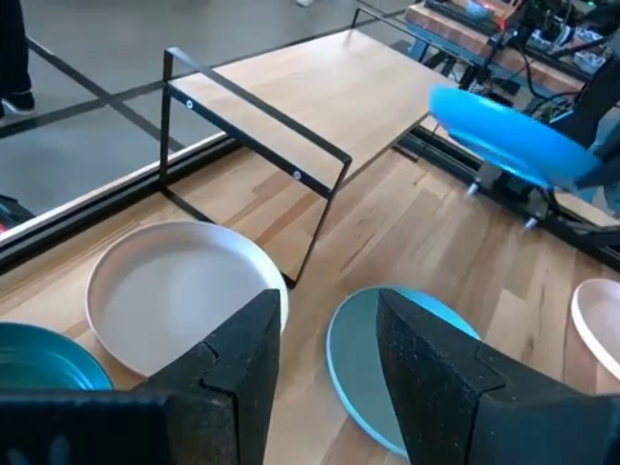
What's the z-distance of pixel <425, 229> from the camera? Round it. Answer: From where the picture was taken, pixel <425, 229> is about 61 cm away.
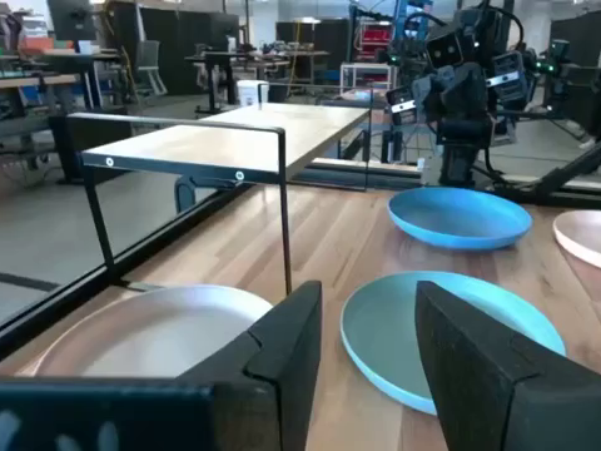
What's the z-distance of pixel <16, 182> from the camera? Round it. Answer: From where the picture was taken, pixel <16, 182> is about 376 cm away.
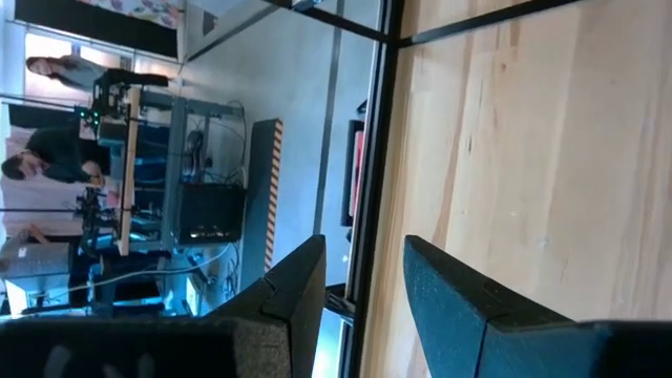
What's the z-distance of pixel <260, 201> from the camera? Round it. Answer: From where the picture was taken, pixel <260, 201> is about 269 cm away.
